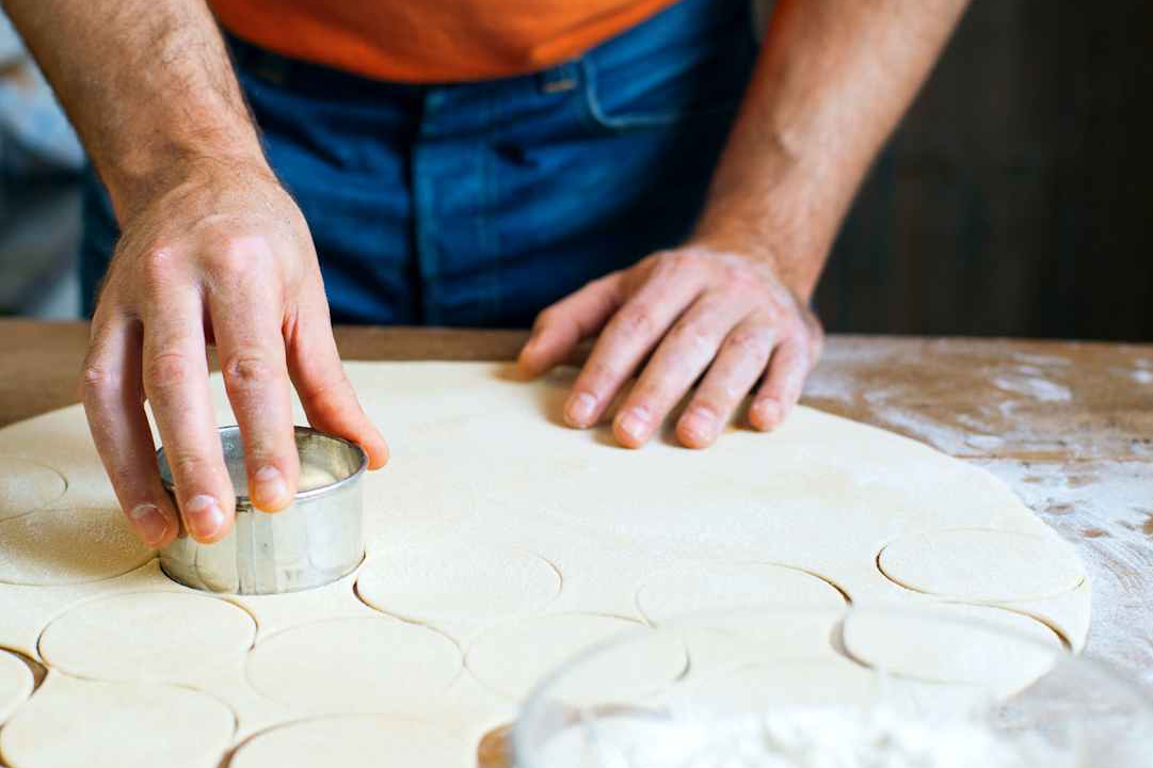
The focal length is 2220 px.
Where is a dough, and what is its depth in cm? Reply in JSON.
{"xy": [417, 608], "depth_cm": 83.7}
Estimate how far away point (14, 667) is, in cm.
79.8
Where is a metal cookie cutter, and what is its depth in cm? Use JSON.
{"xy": [284, 532], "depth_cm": 84.5}
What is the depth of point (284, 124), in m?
1.205
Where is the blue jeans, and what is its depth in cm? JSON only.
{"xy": [495, 165], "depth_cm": 120.5}
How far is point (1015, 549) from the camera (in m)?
0.883
